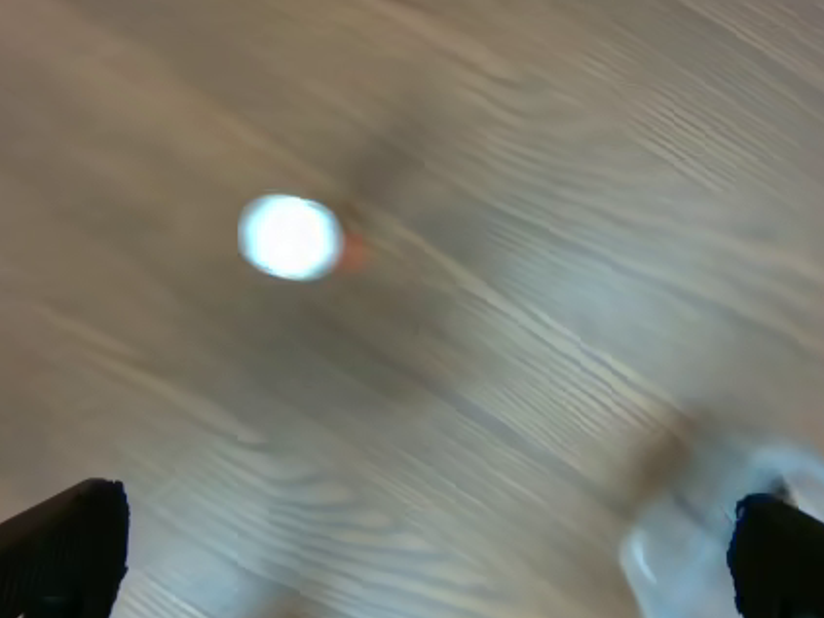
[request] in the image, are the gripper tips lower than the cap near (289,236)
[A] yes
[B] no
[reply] A
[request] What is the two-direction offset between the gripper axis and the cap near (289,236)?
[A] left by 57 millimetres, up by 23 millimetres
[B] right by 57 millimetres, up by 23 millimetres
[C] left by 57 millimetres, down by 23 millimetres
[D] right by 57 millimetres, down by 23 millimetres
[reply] C
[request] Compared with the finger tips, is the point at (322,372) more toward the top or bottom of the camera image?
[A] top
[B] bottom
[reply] A
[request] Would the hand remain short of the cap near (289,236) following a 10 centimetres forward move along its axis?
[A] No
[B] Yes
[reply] B
